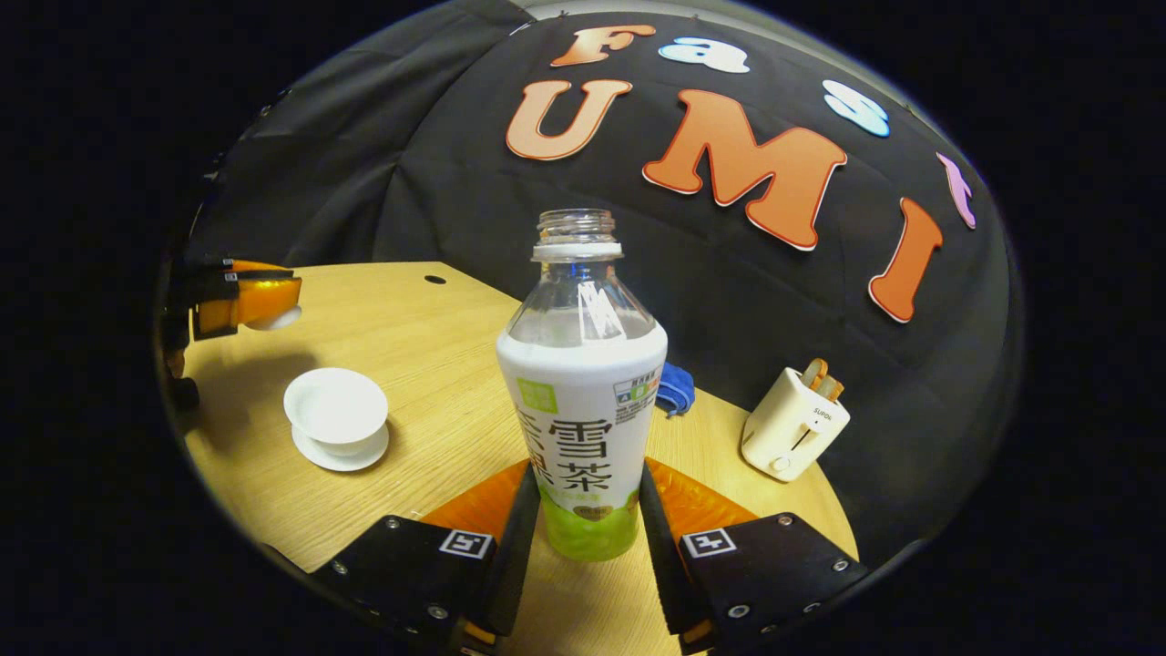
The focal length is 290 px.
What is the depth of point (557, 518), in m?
0.11
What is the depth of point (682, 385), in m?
0.42
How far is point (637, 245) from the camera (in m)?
0.48
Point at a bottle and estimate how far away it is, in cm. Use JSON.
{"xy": [580, 340], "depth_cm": 7.8}
